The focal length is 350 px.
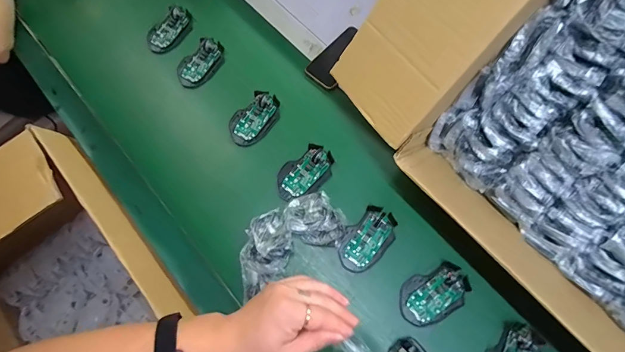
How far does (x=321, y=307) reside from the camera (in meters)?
0.365

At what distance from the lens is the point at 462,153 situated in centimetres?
52.7

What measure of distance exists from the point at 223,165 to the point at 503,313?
1.920 ft

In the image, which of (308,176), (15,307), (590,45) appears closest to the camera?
(590,45)

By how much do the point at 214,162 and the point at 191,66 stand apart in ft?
0.678

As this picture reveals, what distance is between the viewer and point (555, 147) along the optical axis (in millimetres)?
455

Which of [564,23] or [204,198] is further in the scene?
[204,198]

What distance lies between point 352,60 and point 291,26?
285 millimetres

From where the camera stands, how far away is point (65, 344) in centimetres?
32.2

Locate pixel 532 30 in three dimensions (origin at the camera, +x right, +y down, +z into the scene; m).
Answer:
(0.279, -0.184, 0.439)

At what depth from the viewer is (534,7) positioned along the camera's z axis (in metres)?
0.427

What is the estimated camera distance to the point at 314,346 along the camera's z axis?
1.172 ft

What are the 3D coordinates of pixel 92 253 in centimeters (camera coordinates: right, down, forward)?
(-52.6, 18.4, 82.8)

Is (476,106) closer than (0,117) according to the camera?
Yes

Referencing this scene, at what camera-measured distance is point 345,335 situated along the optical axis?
365mm

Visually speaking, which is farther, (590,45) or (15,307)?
(15,307)

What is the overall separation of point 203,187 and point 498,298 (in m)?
0.590

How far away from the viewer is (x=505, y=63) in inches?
18.40

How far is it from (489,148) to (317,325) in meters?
0.343

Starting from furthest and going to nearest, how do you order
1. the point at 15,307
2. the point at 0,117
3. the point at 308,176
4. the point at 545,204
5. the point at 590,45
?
1. the point at 0,117
2. the point at 15,307
3. the point at 308,176
4. the point at 545,204
5. the point at 590,45

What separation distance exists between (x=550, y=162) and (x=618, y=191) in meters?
0.082

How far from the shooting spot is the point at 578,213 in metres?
0.465

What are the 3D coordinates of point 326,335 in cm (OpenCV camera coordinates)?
(1.5, 16.5, 35.9)
